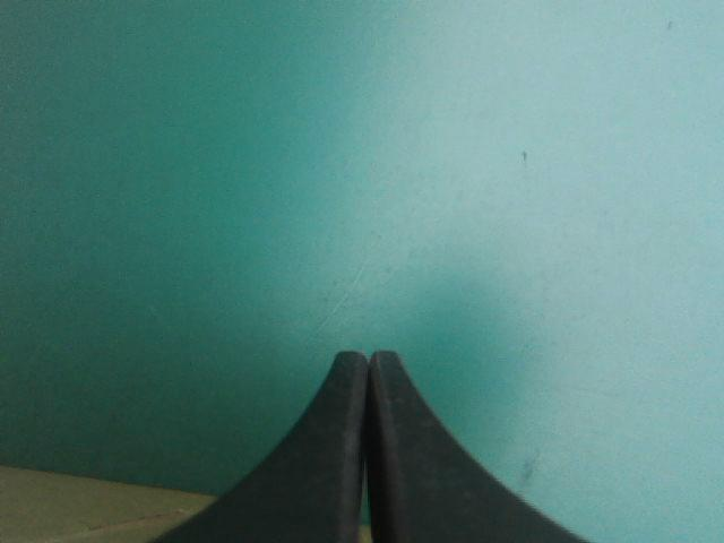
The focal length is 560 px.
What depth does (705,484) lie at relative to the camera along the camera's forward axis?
24.2 cm

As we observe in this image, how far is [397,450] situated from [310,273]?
0.197 meters

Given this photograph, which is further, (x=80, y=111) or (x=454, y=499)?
(x=80, y=111)

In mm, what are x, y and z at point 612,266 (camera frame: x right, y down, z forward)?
(113, 10, 253)

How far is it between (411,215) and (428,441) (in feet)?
0.627

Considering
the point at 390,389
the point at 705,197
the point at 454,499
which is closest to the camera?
the point at 454,499

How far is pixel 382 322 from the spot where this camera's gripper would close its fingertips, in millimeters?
146

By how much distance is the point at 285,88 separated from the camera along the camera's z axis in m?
0.283

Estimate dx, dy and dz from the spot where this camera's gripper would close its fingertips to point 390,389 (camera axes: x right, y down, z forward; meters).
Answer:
(0.004, -0.006, -0.023)

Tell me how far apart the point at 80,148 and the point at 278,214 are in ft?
0.371

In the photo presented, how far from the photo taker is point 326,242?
0.902 feet

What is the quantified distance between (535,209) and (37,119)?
0.262m

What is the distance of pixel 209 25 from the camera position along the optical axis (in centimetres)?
29.2

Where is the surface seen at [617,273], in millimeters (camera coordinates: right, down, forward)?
(115, 13, 253)

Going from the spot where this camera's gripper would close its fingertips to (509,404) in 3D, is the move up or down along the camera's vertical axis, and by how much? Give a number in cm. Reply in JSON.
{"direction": "down", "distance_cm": 4.1}

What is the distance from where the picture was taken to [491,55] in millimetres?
269

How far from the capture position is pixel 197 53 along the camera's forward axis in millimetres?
291

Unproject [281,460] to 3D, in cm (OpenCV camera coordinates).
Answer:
(-1.1, 3.0, 7.7)

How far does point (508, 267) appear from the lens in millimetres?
261

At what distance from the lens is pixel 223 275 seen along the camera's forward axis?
28.2cm

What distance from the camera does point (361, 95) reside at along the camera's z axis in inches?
10.90

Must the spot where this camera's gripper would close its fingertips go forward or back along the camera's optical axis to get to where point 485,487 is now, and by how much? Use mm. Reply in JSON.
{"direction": "back", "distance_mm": 50}

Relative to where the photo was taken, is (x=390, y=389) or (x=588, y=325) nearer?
(x=390, y=389)

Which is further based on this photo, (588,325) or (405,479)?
(588,325)

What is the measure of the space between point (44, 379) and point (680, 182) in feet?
1.064

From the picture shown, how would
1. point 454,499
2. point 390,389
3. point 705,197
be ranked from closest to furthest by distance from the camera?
point 454,499 → point 390,389 → point 705,197

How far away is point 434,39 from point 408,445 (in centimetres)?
23.3
